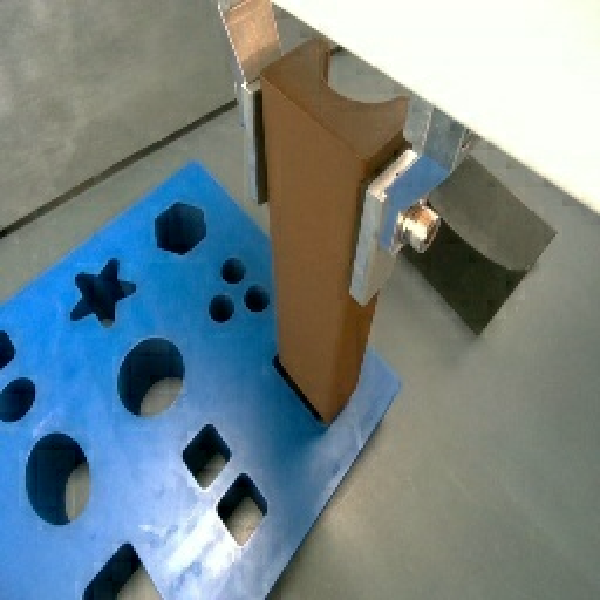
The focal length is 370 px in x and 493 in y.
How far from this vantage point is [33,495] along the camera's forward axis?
0.701ft

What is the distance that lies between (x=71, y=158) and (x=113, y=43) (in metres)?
0.096

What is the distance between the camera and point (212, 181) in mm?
319

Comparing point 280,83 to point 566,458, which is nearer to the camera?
point 280,83

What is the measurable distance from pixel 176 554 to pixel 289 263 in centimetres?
13.7

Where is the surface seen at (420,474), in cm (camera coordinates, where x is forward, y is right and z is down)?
(27.7, 9.7, 9.8)

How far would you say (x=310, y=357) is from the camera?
19.8cm

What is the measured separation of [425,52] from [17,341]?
27.9 cm

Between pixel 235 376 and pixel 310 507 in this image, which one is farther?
pixel 235 376

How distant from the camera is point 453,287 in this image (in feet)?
1.086

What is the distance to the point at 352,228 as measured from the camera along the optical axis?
4.84 inches

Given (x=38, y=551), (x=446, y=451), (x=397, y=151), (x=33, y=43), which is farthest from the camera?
(x=33, y=43)

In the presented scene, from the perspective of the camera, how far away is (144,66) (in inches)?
14.99

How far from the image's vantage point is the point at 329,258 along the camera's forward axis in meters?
0.143

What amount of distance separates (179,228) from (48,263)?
126 mm

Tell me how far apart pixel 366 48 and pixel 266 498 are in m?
0.188

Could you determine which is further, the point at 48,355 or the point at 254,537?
the point at 48,355

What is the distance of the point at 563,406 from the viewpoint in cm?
30.8

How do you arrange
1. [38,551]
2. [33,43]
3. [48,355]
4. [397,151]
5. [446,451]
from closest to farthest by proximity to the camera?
[397,151] → [38,551] → [48,355] → [446,451] → [33,43]

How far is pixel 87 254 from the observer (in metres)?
0.278

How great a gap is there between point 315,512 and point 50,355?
18.9cm

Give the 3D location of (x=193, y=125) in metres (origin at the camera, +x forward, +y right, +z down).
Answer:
(0.421, -0.115, -0.153)

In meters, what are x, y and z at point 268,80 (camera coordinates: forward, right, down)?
(0.121, -0.008, -0.055)
